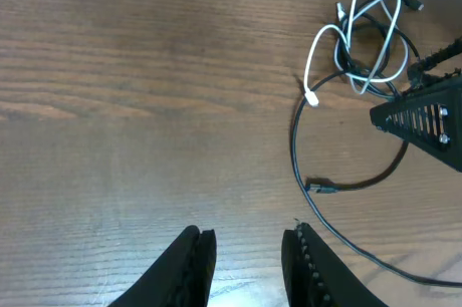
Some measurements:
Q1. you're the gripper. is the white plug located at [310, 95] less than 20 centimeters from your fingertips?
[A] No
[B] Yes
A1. A

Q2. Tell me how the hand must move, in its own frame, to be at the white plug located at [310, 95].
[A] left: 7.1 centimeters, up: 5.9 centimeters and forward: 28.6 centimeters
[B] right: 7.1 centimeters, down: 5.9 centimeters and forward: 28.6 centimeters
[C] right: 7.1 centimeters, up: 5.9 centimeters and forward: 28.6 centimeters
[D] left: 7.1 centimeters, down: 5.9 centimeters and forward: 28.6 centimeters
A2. B

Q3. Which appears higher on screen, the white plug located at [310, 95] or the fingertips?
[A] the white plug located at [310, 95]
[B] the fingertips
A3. A

